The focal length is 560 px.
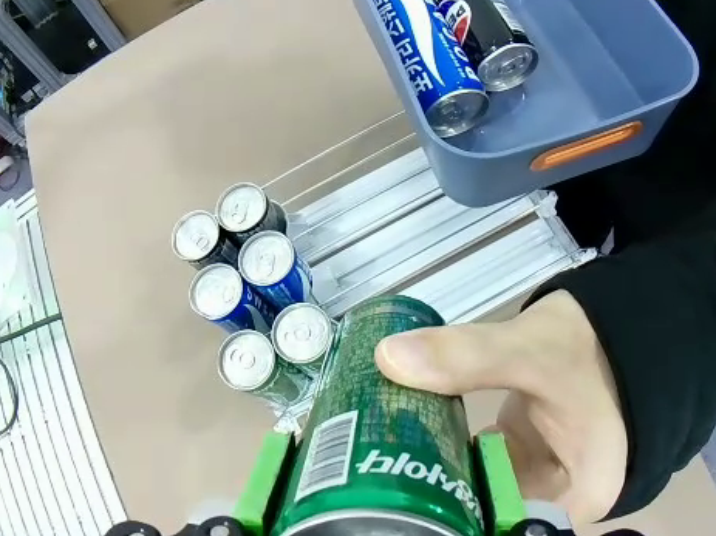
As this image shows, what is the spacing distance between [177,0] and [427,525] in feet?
6.80

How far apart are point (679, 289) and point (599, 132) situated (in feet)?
0.46

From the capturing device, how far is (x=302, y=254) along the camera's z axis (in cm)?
63.2

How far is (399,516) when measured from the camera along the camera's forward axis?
9.5cm

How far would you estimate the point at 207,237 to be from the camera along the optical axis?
52.1cm

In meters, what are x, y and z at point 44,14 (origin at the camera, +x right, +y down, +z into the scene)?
(-1.283, -1.062, 1.864)

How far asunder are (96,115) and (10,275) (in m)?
0.32

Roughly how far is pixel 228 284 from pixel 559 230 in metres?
0.36

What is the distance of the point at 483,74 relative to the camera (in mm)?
383

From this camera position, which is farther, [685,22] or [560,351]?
[685,22]

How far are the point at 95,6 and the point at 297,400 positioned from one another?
5.372 ft

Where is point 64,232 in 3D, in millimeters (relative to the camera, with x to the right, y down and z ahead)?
(-416, -56, 713)

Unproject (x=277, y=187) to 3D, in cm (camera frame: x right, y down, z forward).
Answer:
(-9.9, -9.9, 67.3)

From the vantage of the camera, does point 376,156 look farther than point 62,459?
No

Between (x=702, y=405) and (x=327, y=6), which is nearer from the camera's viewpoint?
(x=702, y=405)

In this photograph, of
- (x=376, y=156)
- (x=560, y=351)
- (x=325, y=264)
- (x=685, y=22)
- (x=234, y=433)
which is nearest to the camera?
(x=560, y=351)

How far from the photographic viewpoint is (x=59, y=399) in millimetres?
772

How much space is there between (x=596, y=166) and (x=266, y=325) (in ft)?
1.12

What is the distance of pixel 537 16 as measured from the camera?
1.417 ft

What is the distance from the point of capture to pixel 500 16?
37.1cm

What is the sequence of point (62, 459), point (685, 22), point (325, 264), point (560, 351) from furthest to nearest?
point (62, 459) > point (325, 264) > point (685, 22) > point (560, 351)

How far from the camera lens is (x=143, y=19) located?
1.78m

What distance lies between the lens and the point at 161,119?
746 millimetres
